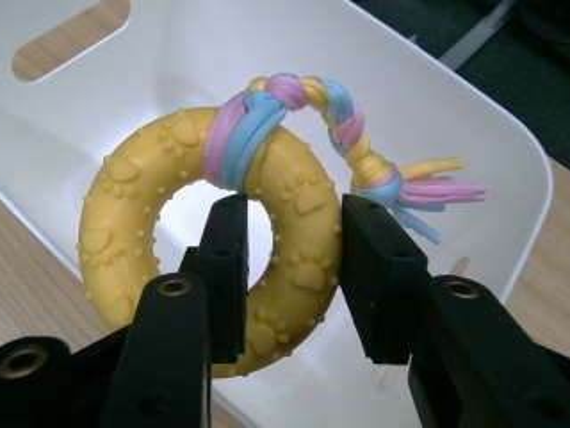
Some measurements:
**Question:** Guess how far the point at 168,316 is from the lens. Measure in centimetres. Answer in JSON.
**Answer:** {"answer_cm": 6.2}

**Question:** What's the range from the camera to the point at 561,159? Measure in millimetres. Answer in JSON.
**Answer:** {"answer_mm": 1256}

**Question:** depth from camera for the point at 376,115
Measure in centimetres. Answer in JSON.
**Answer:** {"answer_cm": 24.0}

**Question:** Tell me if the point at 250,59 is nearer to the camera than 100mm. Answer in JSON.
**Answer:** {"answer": false}

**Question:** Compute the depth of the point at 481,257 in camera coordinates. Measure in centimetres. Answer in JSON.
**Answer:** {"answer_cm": 19.3}

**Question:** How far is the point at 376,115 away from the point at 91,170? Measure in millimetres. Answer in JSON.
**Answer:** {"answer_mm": 215}

